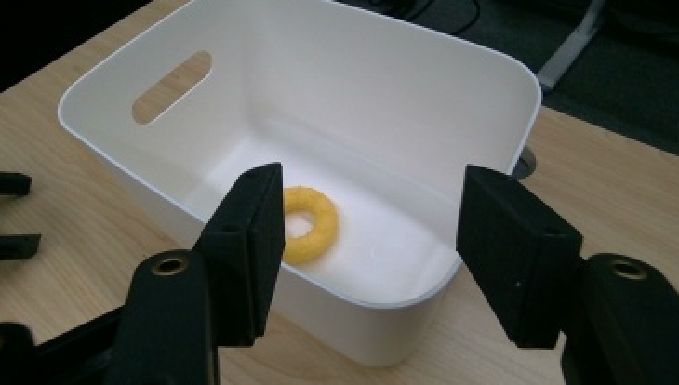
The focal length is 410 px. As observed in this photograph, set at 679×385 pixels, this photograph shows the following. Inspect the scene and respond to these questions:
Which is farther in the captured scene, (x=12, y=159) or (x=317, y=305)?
(x=12, y=159)

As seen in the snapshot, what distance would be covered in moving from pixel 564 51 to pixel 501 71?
139.5 cm

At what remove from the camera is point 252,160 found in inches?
15.41

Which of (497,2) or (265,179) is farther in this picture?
(497,2)

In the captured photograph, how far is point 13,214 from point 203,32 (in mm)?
261

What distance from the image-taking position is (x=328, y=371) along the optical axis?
0.938 feet

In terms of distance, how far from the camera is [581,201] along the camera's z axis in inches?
13.64

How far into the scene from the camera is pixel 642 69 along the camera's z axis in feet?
4.508

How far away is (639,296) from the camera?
6.2 cm

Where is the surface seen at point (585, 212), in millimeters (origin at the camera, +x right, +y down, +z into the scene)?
(207, 17, 340)

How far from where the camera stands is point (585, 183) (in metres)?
0.357

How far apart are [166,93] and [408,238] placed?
322 mm

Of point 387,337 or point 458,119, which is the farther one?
point 458,119

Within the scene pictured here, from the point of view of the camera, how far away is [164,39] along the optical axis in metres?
0.290

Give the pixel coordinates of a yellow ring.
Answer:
(306, 222)

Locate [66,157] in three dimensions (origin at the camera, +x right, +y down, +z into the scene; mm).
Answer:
(-286, -37, 419)

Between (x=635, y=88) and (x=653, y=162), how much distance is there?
1.228 metres

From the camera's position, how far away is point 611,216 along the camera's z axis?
0.337 meters
